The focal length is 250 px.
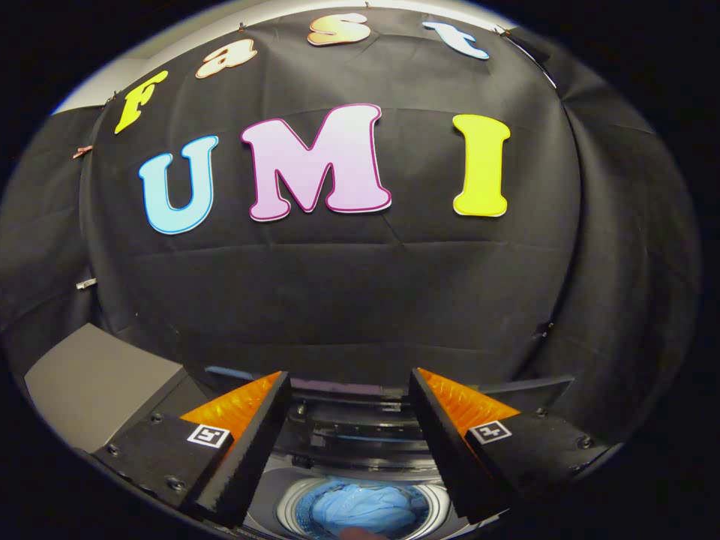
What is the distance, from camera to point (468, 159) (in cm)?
53.6

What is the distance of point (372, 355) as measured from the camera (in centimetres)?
74.8

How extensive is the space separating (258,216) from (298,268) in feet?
0.653

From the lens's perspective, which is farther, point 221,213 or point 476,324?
point 476,324

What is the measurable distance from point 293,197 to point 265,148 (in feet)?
0.586

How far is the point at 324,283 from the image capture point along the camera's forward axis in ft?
2.181

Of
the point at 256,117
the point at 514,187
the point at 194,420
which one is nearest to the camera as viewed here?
the point at 194,420

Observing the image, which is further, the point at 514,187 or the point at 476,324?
the point at 476,324

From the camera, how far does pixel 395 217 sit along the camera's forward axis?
0.596m

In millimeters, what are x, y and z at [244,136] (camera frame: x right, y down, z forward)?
(-306, -419, 518)

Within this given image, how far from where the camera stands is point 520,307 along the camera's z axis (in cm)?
69.3

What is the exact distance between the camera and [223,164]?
0.546 m

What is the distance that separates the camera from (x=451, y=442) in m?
0.065

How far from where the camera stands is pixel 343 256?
2.086ft

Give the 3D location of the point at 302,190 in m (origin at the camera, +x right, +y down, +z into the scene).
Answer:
(-0.141, -0.229, 0.576)

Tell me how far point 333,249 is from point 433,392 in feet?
1.800

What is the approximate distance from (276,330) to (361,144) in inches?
26.01
